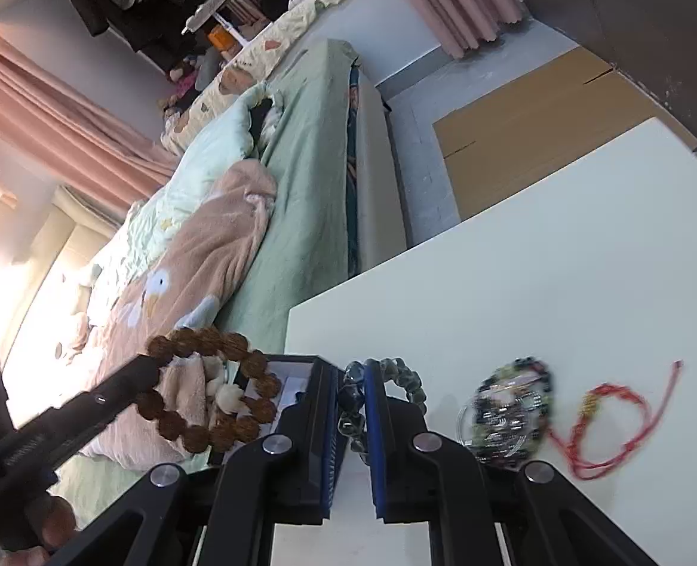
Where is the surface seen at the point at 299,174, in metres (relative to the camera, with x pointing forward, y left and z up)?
(0.677, 0.094, 0.207)

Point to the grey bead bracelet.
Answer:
[401, 376]

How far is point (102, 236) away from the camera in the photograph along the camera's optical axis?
85.59 inches

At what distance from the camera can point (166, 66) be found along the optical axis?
1794 millimetres

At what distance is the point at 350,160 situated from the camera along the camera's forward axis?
2.931 ft

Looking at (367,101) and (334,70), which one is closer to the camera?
(334,70)

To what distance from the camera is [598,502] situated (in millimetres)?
141

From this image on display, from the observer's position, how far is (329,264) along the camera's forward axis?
22.47 inches

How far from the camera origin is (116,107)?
1.736 m

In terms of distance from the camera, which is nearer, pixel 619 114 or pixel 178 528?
pixel 178 528

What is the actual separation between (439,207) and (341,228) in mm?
496

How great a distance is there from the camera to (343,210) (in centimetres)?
68.6

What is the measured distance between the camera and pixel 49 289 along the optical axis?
1461 mm

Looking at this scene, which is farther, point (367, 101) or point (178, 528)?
point (367, 101)

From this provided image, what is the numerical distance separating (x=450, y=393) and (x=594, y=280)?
130 millimetres

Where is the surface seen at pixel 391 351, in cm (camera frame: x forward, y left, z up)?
(30.7, -3.6, -5.9)

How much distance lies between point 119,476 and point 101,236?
2.191 m

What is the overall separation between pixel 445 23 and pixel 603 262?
57.60 inches
